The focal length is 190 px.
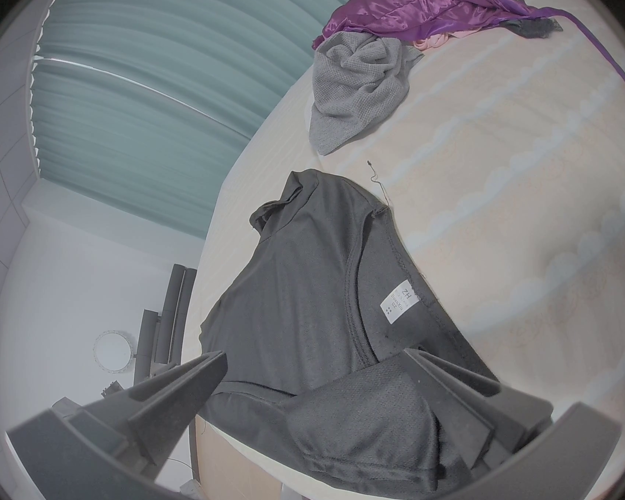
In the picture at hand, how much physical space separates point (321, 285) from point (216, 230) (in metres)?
0.814

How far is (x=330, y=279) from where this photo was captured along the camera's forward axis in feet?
0.650

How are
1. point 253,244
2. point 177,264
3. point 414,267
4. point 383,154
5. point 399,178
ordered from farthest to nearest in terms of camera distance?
point 177,264, point 253,244, point 383,154, point 399,178, point 414,267

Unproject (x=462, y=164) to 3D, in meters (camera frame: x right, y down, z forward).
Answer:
(0.128, -0.075, 0.132)

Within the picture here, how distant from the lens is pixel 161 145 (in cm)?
129.7

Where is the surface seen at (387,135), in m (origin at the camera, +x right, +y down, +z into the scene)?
(0.092, -0.142, 0.208)

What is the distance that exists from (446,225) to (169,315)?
98.10 inches

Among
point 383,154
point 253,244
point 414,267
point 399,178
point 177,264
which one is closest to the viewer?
point 414,267

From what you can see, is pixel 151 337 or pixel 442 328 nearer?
pixel 442 328

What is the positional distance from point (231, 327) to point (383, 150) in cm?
40.7

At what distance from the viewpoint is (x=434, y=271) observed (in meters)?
0.130

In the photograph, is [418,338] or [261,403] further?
[261,403]

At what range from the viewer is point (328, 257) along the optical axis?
0.210 metres

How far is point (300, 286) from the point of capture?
23.3cm

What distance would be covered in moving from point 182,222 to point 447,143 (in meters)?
2.727

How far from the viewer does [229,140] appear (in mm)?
1391

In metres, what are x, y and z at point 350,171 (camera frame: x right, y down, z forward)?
(0.050, -0.102, 0.237)

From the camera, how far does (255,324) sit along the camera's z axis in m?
0.289

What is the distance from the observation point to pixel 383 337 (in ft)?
0.456

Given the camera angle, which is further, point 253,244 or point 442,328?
point 253,244

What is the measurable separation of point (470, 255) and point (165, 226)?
293.8 centimetres

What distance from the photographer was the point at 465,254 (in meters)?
0.115

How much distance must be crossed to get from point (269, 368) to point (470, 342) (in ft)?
0.761
